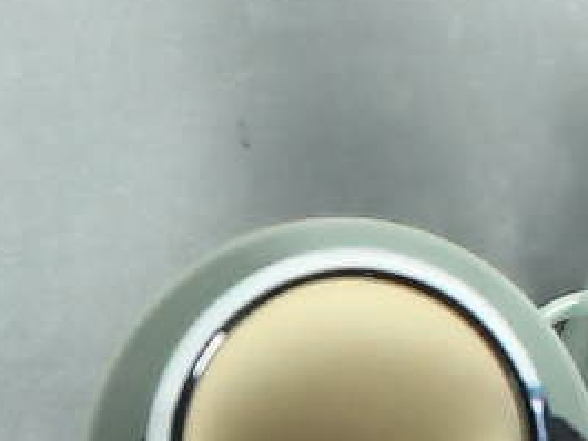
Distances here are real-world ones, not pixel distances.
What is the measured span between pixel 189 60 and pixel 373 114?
95 millimetres

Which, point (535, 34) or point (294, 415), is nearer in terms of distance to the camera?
point (294, 415)

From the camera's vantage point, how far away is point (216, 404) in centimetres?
10.3

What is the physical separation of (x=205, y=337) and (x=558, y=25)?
1.406 ft

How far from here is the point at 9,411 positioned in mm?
439

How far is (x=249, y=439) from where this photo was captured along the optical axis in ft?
0.333

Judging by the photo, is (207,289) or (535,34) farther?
(535,34)

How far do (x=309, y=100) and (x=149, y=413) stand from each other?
390mm

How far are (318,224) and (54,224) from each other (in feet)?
1.214

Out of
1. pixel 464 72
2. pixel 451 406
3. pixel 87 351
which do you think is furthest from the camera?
pixel 464 72

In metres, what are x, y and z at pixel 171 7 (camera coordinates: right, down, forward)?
(-0.061, -0.107, 0.512)

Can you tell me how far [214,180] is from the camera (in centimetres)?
47.4

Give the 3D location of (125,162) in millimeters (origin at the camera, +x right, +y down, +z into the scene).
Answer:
(-79, -27, 481)

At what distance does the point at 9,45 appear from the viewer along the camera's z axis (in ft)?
1.667

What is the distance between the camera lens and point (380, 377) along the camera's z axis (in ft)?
0.338

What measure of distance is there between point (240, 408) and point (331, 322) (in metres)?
0.013

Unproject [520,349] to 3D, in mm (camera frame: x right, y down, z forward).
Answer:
(24, 14, 107)

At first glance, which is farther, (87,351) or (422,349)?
(87,351)

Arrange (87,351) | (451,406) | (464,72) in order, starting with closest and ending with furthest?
1. (451,406)
2. (87,351)
3. (464,72)

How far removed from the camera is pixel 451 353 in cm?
10.4

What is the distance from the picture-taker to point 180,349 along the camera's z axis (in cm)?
10.8

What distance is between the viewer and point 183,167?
47.8 centimetres
